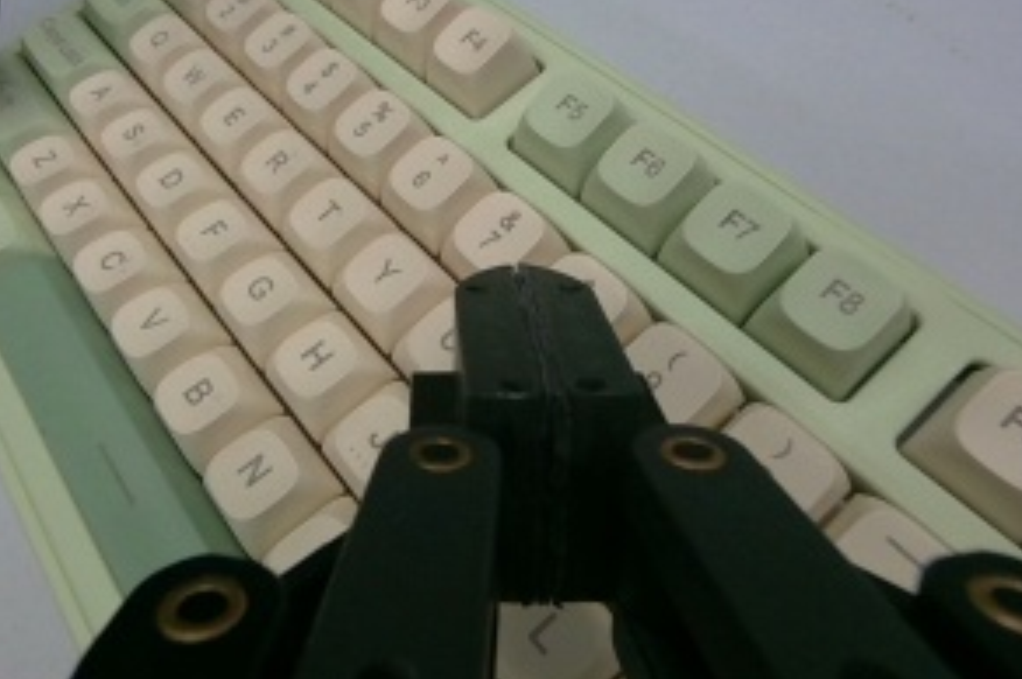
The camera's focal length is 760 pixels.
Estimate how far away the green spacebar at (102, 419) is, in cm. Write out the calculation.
Real span ≈ 1.8 cm
Edges: (51, 451), (140, 396)
Span in pixels = sqrt((140 - 51)^2 + (451 - 396)^2) = 105 px
Depth = focal length * real span / span in pixels = 760 * 1.8 / 105 = 13.0 cm
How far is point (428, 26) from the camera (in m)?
0.162
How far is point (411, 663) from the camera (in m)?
0.048
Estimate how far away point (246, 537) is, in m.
0.117
